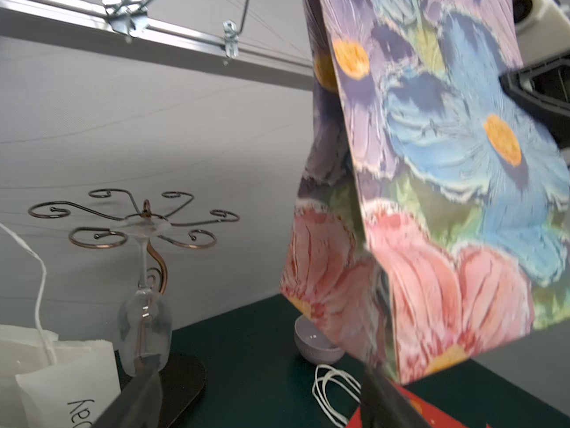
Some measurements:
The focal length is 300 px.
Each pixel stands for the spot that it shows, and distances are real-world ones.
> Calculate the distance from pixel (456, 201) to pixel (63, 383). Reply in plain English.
Straight line: 31.5 centimeters.
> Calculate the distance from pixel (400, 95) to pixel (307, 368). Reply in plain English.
Straight line: 56.4 centimeters.
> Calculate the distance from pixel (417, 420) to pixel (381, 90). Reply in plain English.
Straight line: 14.2 centimeters.
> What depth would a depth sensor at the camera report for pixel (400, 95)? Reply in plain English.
The depth is 17.2 centimeters.
